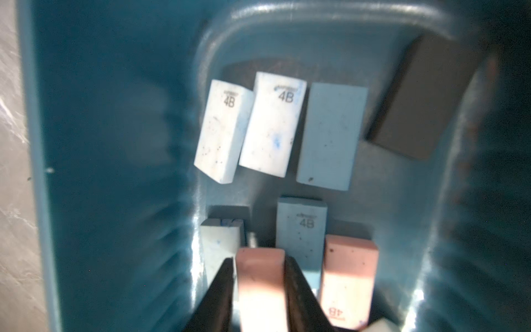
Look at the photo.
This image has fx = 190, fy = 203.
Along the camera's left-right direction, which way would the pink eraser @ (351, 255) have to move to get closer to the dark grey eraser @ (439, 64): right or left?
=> right
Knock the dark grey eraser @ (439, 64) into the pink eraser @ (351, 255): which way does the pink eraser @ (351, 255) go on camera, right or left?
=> left
